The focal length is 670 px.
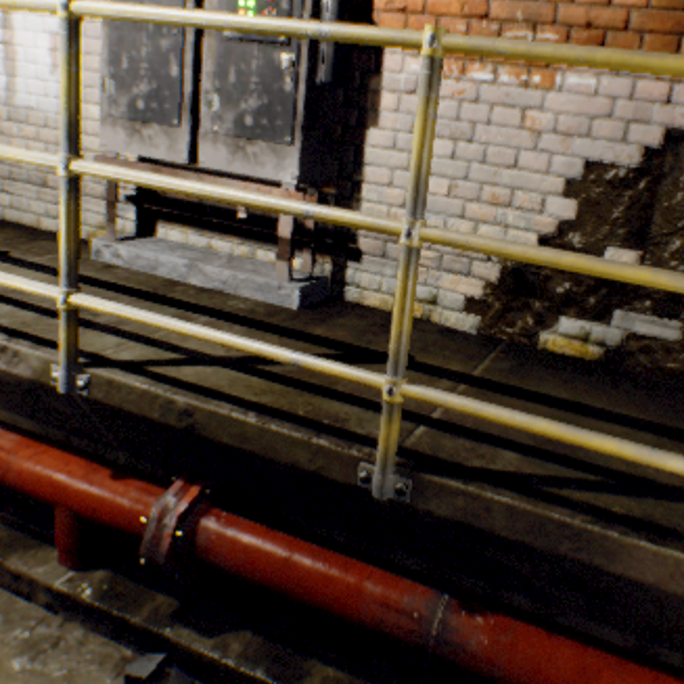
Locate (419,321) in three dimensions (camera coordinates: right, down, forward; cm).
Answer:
(41, -12, 339)

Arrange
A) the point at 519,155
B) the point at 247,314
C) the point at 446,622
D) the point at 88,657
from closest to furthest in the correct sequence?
1. the point at 446,622
2. the point at 88,657
3. the point at 519,155
4. the point at 247,314

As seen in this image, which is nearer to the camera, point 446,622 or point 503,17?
point 446,622

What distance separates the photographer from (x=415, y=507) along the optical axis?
6.80 feet

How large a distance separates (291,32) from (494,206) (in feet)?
5.08

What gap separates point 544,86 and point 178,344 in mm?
1922

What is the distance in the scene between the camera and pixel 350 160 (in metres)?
3.38

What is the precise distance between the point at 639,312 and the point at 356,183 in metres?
1.53

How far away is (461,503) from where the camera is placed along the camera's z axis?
6.52 feet

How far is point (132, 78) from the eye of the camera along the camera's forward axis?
350 cm

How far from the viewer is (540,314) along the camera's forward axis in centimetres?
311

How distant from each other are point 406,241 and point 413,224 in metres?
0.05

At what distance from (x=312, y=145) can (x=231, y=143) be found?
1.34ft

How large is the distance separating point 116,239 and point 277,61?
143 centimetres

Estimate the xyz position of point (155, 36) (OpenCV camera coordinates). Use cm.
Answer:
(-90, -154, 336)

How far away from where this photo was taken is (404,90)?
10.2ft

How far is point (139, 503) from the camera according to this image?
2683mm

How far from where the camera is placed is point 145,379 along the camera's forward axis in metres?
2.53

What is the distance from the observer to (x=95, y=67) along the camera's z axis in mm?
4003

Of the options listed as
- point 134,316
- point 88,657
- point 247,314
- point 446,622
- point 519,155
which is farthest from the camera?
point 247,314

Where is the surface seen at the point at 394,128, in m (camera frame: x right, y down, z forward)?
(0.27, -1.07, 3.21)

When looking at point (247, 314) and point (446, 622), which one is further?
point (247, 314)

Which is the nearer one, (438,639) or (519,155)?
(438,639)
